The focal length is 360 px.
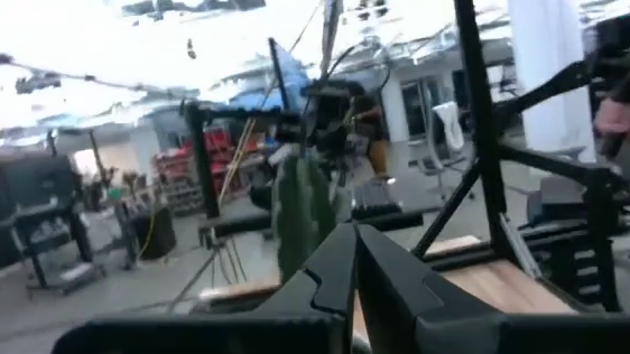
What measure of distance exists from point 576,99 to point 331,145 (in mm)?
3293

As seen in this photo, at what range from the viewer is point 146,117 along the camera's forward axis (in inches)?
183.23

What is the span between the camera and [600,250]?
0.814 meters

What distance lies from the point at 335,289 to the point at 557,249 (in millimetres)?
990

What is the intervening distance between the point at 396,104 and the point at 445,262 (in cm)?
365.4

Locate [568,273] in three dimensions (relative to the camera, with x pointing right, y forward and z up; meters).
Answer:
(0.608, 0.849, -0.232)

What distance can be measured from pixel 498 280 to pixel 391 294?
0.871 meters

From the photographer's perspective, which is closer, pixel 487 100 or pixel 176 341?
pixel 176 341

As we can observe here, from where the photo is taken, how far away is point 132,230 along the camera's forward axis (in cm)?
429.5

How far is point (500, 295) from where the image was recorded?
752 mm

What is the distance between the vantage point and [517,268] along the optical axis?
84.1cm

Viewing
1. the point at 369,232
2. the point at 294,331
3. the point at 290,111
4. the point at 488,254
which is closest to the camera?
the point at 294,331

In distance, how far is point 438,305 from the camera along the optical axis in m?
0.060

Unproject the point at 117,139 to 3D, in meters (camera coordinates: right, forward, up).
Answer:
(-2.483, 4.574, 0.471)

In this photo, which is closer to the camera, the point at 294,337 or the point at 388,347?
the point at 294,337

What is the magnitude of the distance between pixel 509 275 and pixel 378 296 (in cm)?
88.4

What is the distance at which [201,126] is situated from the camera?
3.927ft

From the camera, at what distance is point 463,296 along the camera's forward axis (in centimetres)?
6.3

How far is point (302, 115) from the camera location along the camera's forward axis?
665 mm

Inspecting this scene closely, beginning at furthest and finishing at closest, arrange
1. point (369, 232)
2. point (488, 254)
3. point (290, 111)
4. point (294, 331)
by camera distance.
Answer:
1. point (488, 254)
2. point (290, 111)
3. point (369, 232)
4. point (294, 331)

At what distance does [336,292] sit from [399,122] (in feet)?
14.707

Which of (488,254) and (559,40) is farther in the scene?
(559,40)

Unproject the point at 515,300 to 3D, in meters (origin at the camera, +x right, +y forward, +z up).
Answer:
(0.405, 0.723, -0.251)
